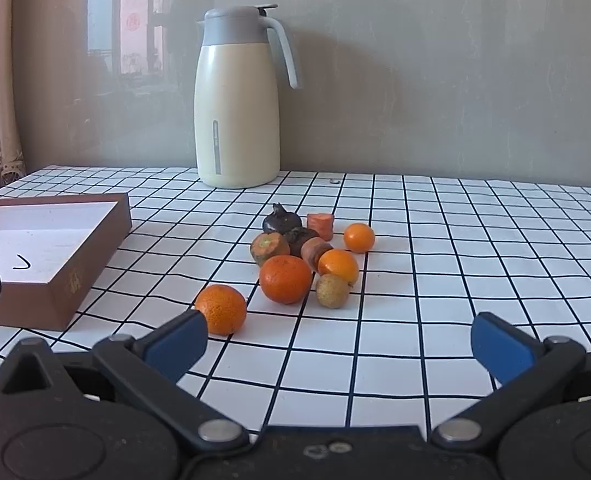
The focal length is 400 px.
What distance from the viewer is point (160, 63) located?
694mm

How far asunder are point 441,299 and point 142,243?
33.3 centimetres

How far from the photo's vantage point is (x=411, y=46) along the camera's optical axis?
59.3cm

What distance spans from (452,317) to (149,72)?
2.257ft

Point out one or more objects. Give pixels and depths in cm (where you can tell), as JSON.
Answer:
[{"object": "small yellow-brown round fruit", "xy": [333, 291], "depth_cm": 32.7}, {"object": "grey wall panel", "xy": [514, 39], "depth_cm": 54.4}, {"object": "dark purple mangosteen", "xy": [282, 222], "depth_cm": 44.9}, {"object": "brownish-green cut fruit", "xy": [269, 247]}, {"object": "larger orange mandarin", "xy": [285, 278], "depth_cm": 33.2}]

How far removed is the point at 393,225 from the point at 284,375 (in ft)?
0.906

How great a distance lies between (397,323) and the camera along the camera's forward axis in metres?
0.314

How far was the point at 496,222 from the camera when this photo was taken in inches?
18.84

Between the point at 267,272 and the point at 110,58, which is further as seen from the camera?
the point at 110,58

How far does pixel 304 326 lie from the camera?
12.45 inches

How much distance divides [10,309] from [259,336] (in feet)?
0.744

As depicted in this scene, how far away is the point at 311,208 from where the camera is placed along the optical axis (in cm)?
54.5

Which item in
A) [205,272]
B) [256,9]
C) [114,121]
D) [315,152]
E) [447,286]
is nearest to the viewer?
[447,286]

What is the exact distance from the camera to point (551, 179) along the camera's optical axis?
0.621 m

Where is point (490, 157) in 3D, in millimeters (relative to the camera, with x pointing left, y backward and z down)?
(-334, -635, -141)

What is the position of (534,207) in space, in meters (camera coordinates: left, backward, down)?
(-0.348, -0.523, -0.045)

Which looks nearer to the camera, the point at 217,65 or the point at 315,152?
the point at 217,65

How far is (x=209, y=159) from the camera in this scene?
607mm
